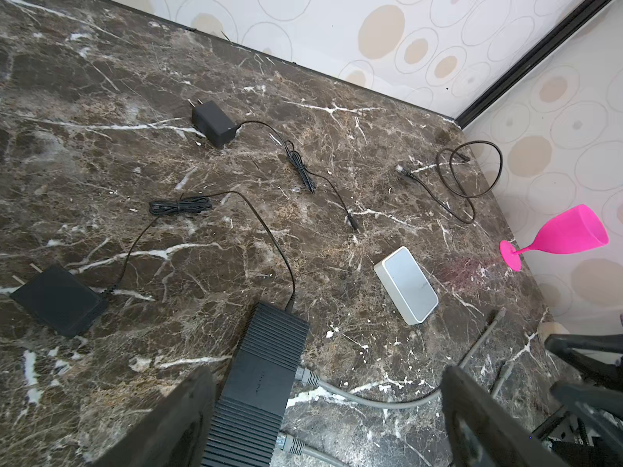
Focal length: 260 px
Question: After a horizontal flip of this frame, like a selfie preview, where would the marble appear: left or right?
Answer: right

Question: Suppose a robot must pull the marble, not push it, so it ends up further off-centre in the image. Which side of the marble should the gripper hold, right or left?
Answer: left

